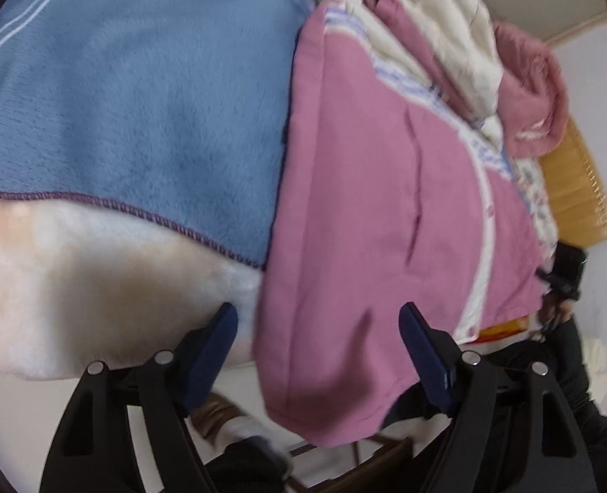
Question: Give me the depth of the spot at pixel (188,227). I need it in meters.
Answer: 0.086 m

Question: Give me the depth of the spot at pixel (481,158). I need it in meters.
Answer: 0.301 m

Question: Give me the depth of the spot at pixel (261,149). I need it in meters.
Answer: 0.096 m

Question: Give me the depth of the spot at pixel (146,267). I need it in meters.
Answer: 0.079 m

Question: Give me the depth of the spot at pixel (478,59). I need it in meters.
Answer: 0.215 m

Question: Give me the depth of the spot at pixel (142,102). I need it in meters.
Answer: 0.072 m

